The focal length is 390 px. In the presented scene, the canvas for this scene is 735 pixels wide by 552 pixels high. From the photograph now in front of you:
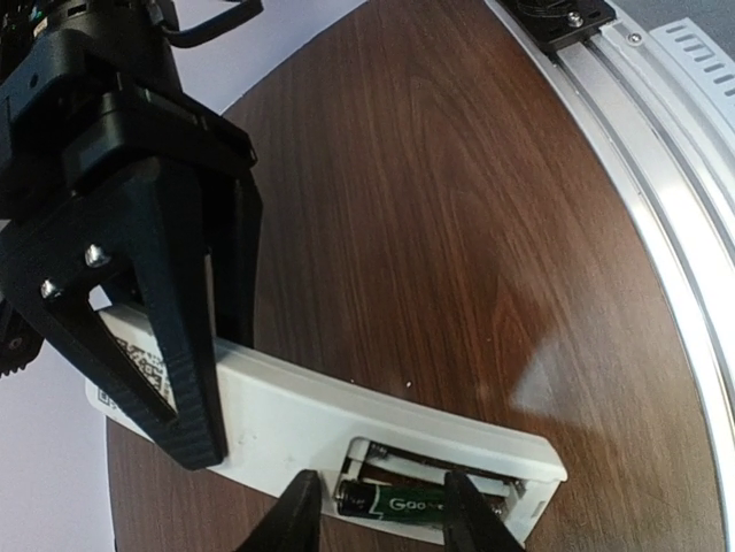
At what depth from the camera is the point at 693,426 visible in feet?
0.441

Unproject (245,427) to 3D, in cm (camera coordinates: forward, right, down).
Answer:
(9.5, -3.5, 3.7)

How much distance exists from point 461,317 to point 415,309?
0.031 metres

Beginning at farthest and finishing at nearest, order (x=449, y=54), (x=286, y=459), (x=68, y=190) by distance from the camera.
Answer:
(x=449, y=54), (x=286, y=459), (x=68, y=190)

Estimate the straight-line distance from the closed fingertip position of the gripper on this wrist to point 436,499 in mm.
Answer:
16

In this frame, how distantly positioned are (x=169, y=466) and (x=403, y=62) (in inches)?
18.86

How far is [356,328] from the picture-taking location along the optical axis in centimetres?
26.1

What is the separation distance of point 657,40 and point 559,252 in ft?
0.586

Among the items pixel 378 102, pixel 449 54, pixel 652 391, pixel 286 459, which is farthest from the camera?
pixel 378 102

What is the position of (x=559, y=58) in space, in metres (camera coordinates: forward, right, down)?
(0.225, 0.132, -0.166)

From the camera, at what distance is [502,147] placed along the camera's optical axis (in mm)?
235

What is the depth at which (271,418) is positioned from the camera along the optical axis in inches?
3.69

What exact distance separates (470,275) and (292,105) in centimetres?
30.0

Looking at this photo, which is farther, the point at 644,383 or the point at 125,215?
the point at 644,383

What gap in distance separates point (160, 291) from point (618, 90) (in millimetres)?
269

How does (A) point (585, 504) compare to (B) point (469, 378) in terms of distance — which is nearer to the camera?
(A) point (585, 504)

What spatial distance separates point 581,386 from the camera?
0.173 meters

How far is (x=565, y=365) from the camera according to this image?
0.181 m

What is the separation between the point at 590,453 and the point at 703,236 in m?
0.127

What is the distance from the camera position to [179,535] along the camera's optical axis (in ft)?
1.053

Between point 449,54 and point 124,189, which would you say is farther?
point 449,54

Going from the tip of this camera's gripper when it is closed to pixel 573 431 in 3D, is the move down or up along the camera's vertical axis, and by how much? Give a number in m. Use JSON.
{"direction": "down", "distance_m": 0.019}

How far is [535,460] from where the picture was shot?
3.55 inches

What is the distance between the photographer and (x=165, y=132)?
75 mm

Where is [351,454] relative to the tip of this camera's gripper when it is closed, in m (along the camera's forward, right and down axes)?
(0.002, -0.008, -0.009)

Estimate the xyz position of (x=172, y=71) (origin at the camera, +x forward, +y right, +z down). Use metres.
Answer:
(0.099, -0.066, -0.069)

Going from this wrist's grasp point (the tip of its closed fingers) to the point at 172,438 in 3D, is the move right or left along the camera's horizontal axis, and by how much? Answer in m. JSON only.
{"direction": "left", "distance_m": 0.057}
